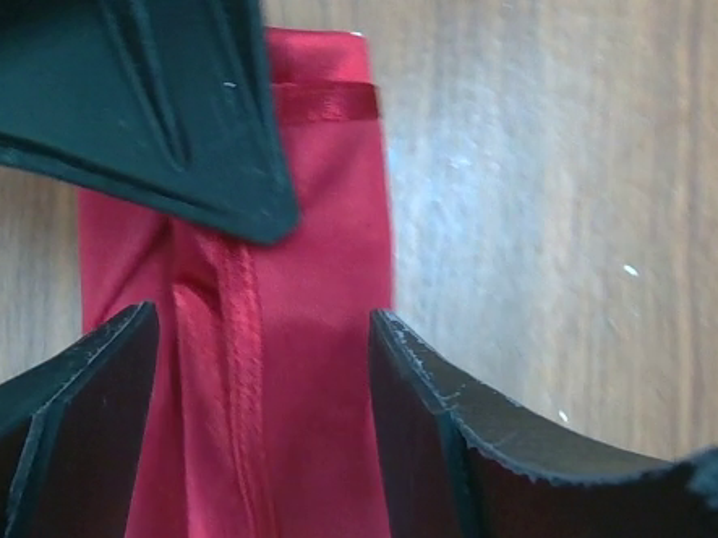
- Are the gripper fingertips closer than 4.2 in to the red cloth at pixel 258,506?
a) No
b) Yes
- b
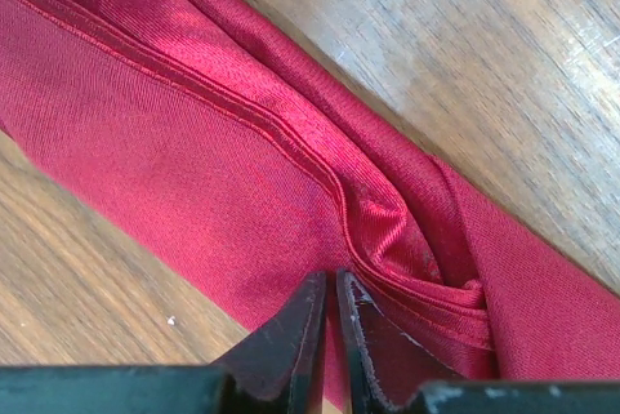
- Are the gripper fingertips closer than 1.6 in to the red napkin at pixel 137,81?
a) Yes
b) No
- b
